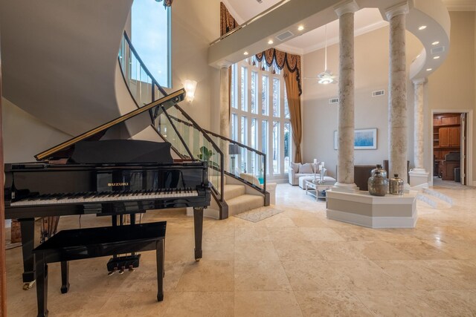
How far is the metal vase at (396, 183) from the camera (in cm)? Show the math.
Endpoints: (396, 173), (396, 195)
Real span ~ 35.4 cm
Span in the image = 195 - 173 = 22 px
Focal length ~ 200 px
Distance from the camera = focal length * real span / span in the image = 200 * 35.4 / 22 = 321.8 cm
